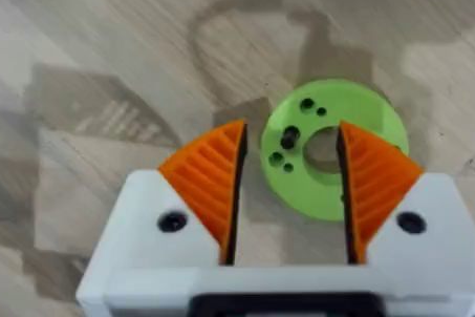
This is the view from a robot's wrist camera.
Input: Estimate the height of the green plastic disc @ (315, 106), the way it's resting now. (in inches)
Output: 1.1
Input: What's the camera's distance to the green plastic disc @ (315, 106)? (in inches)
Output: 8.6
